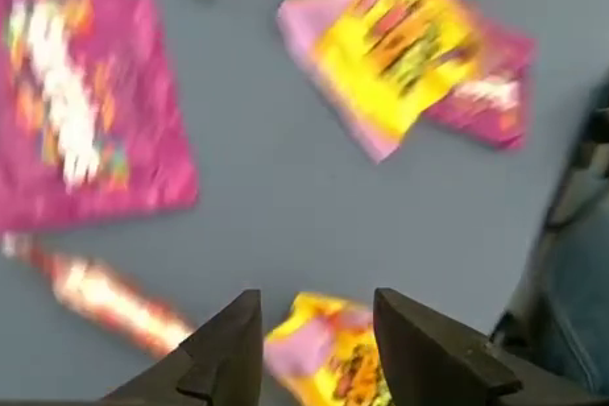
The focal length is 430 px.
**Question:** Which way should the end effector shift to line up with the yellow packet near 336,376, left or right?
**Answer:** I'm going with right.

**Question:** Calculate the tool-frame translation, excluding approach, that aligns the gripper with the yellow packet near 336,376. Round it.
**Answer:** Shift 1 centimeter right and 5 centimeters down.

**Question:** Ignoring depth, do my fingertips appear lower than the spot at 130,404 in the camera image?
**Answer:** No.

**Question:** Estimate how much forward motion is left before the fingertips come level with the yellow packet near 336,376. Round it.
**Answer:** 3 centimeters in the pointing direction.

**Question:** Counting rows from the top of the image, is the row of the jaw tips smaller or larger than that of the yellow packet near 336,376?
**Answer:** The row number is smaller for the jaw tips.

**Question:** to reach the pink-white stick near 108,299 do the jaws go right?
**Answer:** No.

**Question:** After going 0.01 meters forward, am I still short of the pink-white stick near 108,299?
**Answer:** Yes.

